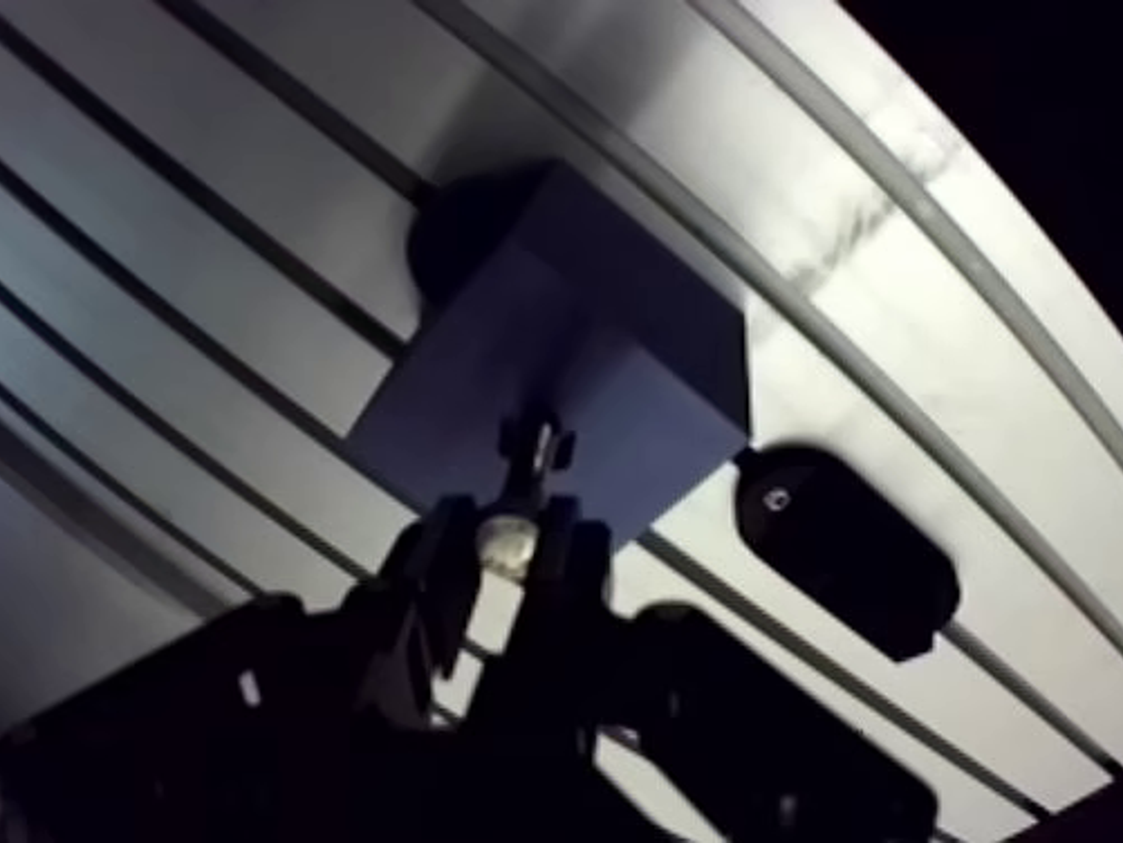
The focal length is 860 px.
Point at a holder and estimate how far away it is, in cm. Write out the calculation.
Location: (848, 550)
Endpoints: (803, 592), (884, 493)
Size in pixels = sqrt((884 - 803)^2 + (592 - 493)^2) = 128 px
Physical size ≈ 4.5 cm
Depth = focal length * physical size / size in pixels = 860 * 4.5 / 128 = 30.2 cm
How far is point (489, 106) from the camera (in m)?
0.23
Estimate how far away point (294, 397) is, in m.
0.29
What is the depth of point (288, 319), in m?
0.27
